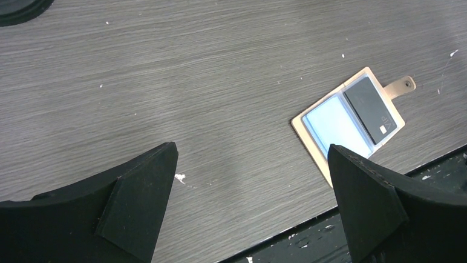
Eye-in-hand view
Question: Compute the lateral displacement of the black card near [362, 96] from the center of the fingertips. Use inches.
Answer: right 6.0 inches

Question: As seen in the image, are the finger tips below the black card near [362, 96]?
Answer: yes

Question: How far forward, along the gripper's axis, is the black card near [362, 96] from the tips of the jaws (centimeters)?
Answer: 17.7 centimeters

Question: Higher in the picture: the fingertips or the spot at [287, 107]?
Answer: the spot at [287, 107]

